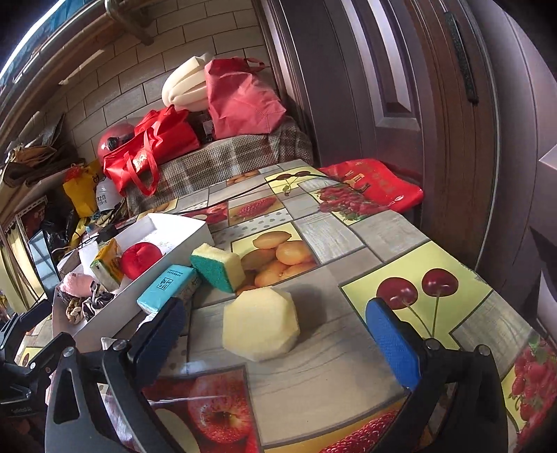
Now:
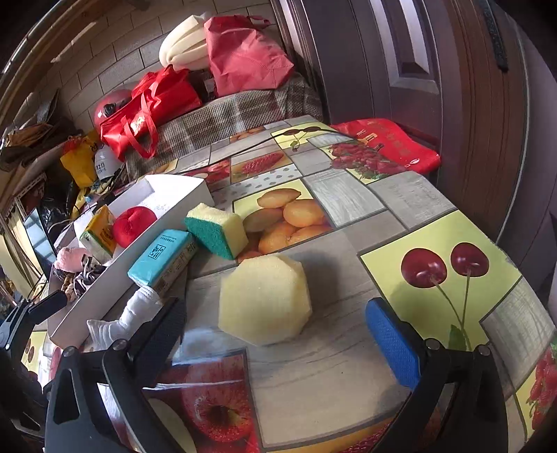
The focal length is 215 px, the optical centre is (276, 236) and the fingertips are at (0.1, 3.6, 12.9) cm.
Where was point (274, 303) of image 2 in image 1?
[269, 325]
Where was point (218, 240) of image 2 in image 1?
[220, 276]
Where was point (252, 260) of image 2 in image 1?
[250, 291]
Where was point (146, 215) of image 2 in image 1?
[152, 251]
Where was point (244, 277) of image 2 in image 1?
[243, 305]
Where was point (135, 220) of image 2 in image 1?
[142, 254]
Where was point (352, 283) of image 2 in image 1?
[334, 309]
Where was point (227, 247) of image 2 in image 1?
[228, 281]
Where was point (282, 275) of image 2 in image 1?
[276, 302]
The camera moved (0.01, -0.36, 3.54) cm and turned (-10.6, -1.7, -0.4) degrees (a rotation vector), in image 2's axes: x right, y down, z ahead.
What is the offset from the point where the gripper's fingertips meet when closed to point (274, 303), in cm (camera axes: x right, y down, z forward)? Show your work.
Same point in image 1: (269, 325)
Lens distortion: too large to triangulate
Estimated depth ≈ 12.7 cm
Right of the camera = (x - centre x) · depth / focal length = (274 - 276) · 12.7 / 215 = -0.1 cm
Down from the camera = (y - centre y) · depth / focal length = (303 - 236) · 12.7 / 215 = 4.0 cm
Offset = (right, down, depth) - fingertips = (-0.1, 4.0, 12.7) - (0.1, 3.6, 12.9) = (-0.2, 0.4, -0.2) cm
Between the fingers? yes
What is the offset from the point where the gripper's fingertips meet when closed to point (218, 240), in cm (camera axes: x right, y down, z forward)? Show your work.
Same point in image 1: (220, 276)
Lens distortion: too large to triangulate
Estimated depth ≈ 19.5 cm
Right of the camera = (x - centre x) · depth / focal length = (218 - 276) · 19.5 / 215 = -5.3 cm
Down from the camera = (y - centre y) · depth / focal length = (240 - 236) · 19.5 / 215 = 0.4 cm
Offset = (right, down, depth) - fingertips = (-5.3, 0.4, 19.5) - (0.1, 3.6, 12.9) = (-5.4, -3.2, 6.6) cm
Between the fingers? no
